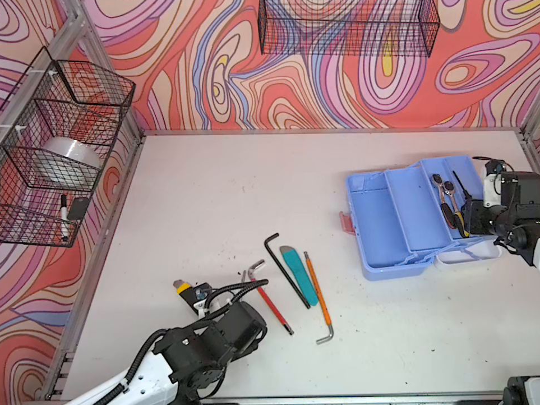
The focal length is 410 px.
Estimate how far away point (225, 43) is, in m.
1.058
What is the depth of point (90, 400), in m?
0.488
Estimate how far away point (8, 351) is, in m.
0.745
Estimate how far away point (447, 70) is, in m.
1.136
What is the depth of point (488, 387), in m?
0.802
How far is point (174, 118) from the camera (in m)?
1.236
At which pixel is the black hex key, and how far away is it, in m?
(267, 245), 0.988 m
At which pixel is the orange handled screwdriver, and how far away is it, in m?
(310, 266), 0.952 m
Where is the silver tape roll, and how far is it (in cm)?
(70, 146), 75.5 cm
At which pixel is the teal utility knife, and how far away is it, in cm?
(296, 265), 95.5 cm
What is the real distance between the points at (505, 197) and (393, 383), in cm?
41.7
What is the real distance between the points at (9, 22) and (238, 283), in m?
0.637
